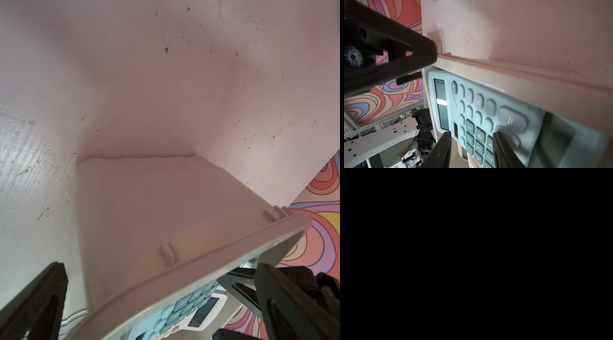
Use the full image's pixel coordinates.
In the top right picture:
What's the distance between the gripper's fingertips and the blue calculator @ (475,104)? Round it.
I'd put it at 0.03m.
